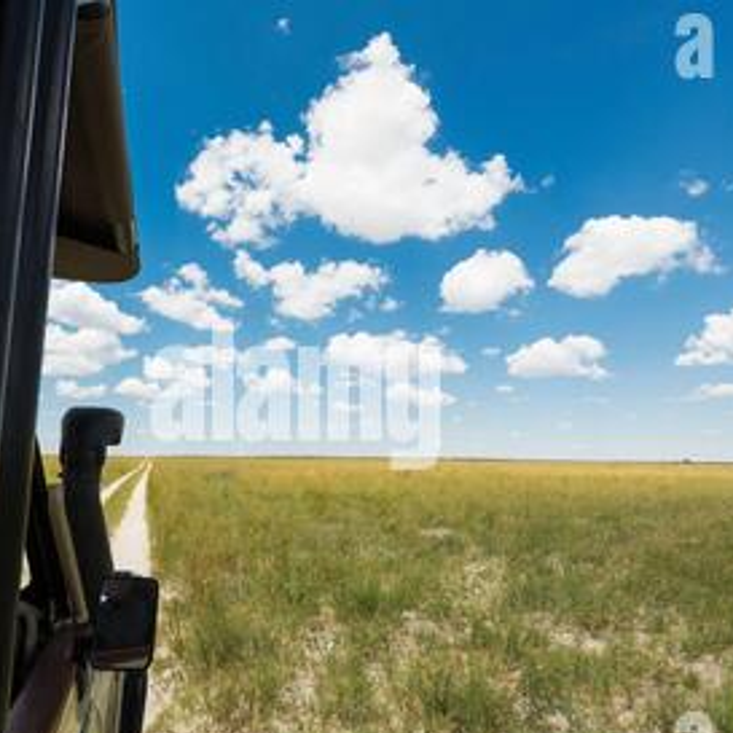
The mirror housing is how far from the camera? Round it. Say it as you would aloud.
Five feet.

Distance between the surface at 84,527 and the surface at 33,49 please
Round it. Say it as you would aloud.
Four feet.

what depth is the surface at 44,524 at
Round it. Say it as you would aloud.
Six feet.

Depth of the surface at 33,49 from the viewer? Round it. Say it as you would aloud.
Three feet.

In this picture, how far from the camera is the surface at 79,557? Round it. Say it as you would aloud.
Six feet.

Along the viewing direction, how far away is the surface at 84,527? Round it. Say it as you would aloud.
Six feet.

